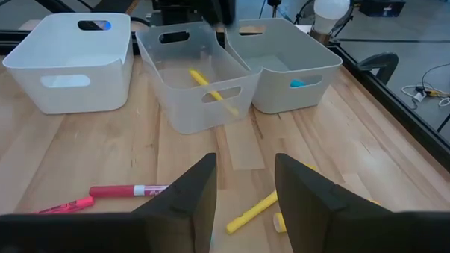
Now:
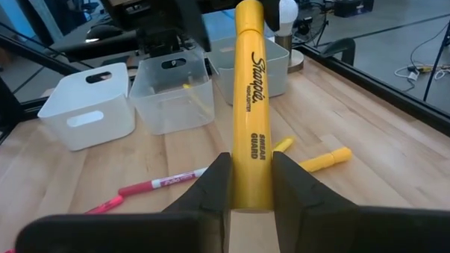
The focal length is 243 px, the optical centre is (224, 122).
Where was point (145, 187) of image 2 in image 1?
[124, 192]
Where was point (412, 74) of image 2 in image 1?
[418, 94]
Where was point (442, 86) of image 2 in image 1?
[444, 115]
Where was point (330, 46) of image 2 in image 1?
[370, 59]
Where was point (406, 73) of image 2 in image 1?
[413, 92]
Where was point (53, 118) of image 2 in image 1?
[23, 71]
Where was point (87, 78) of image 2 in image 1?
[80, 23]
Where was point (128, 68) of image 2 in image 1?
[132, 20]
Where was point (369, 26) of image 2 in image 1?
[389, 32]
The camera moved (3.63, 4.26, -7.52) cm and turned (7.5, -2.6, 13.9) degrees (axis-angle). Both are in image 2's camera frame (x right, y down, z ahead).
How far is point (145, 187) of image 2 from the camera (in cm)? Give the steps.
Same point in image 1: (124, 192)
Lens distortion: small
Without the rotation = (124, 192) rotated by (-7.5, 2.6, -13.9) degrees = (156, 248)
Parallax in y = 248 - 187 = 61 px
Pixels from centre = 248 - 122 = 126 px
Depth = (focal length * move down - pixels from centre * move ahead) / parallax = (243 * 4.26 - 126 * (-7.52)) / 61 = (1035.18 - (-947.52)) / 61 = 1982.7 / 61 = 32.5 cm
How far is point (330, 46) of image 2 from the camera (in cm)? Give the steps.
Same point in image 1: (370, 59)
Lens distortion: small
Without the rotation = (370, 59) rotated by (-7.5, 2.6, -13.9) degrees = (364, 57)
Parallax in x = 364 - 330 = 34 px
Pixels from centre = 364 - 224 = 140 px
Depth = (focal length * move right - pixels from centre * move ahead) / parallax = (243 * 3.63 - 140 * (-7.52)) / 34 = (882.09 - (-1052.8)) / 34 = 1934.89 / 34 = 56.9 cm
